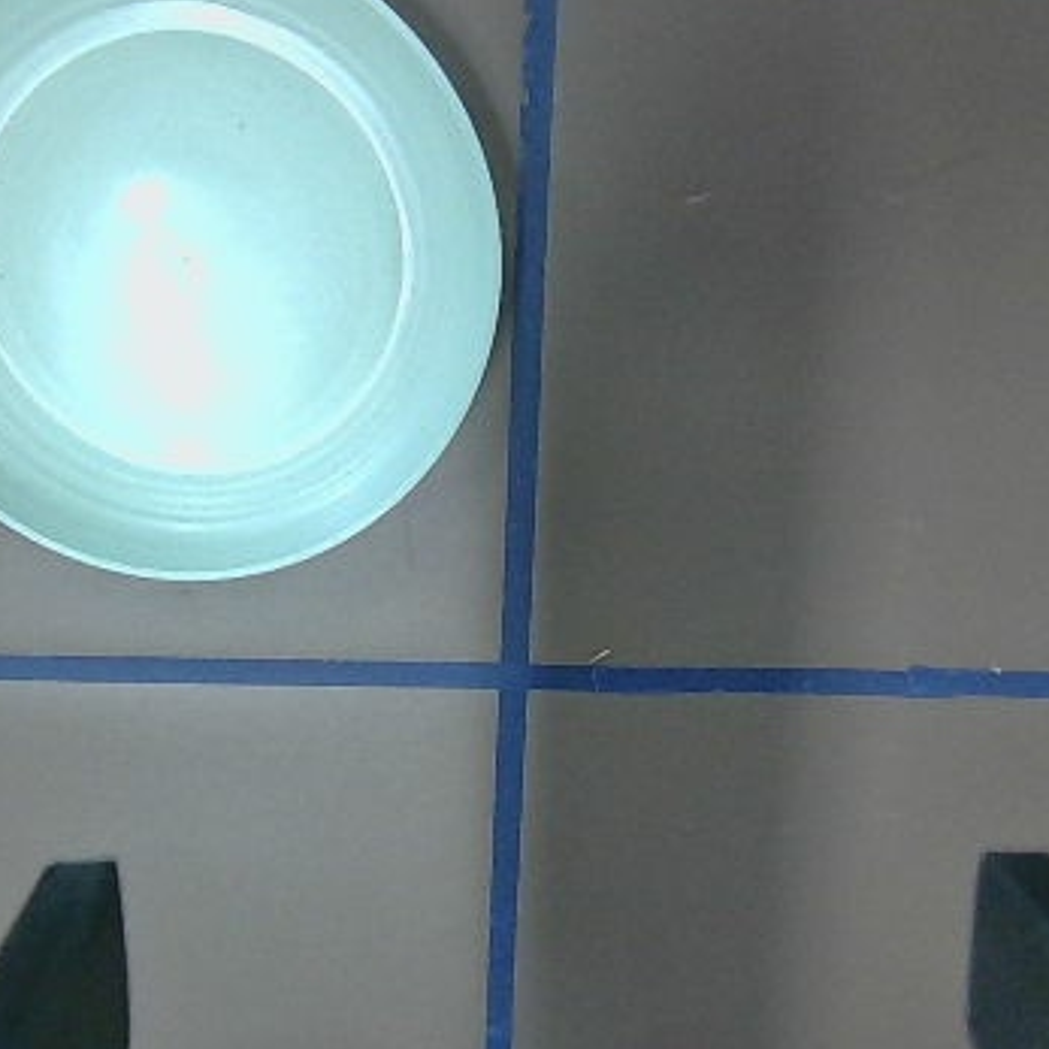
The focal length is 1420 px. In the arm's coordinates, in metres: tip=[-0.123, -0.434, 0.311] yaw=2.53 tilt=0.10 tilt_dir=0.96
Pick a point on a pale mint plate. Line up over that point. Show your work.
Pale mint plate: pixel (173, 231)
Going straight down, the gripper lands at: (498, 372)
Offset right in the image ≈ -0.101 m
Offset up in the image ≈ 0.046 m
Image right, in the arm's axes = (cos(yaw), sin(yaw)) = (cos(2.53), sin(2.53)) = (-0.819, 0.574)
Image up, in the arm's axes = (-sin(yaw), cos(yaw)) = (-0.574, -0.819)
Move = offset right * image right + offset up * image up = -0.101 * (-0.819, 0.574) + 0.046 * (-0.574, -0.819) = (0.056, -0.096) m
Goal = tip + move = (-0.123, -0.434) + (0.056, -0.096) = (-0.067, -0.530) m
Length of the move = sqrt(0.056^2 + (-0.096)^2) = 0.111 m
Already lined up (within 0.02 m)? 0.111 >= 0.02, so no
